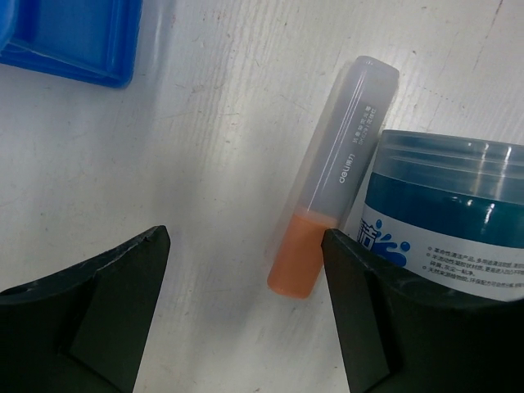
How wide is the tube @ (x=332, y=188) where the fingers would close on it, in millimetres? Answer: 31 millimetres
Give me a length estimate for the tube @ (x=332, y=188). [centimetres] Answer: 12.2 centimetres
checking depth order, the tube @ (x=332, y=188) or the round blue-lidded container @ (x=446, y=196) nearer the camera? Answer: the round blue-lidded container
